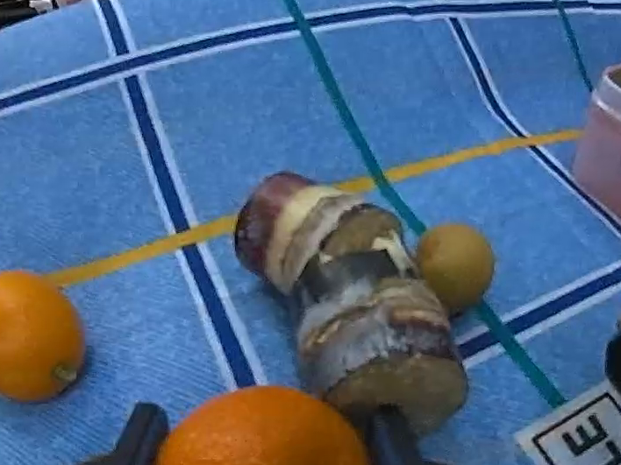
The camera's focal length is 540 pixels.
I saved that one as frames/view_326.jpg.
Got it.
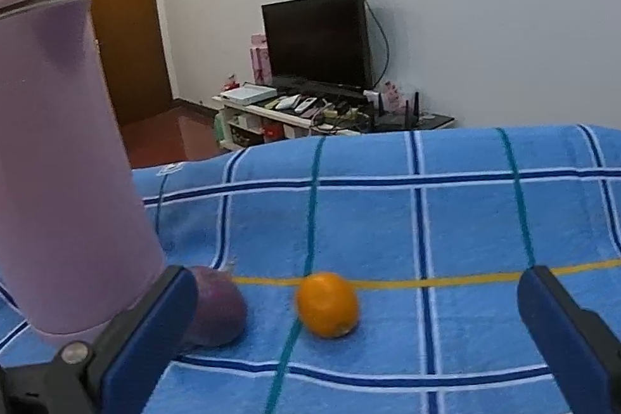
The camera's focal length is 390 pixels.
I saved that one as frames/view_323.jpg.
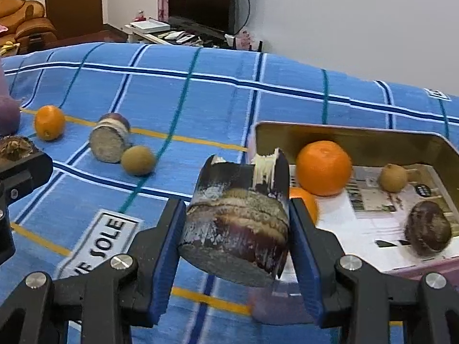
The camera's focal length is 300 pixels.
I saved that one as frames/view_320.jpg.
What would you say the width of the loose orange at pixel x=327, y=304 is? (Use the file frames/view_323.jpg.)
~37 mm
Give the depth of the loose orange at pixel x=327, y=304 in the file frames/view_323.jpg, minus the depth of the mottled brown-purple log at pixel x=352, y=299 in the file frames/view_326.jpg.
83 mm
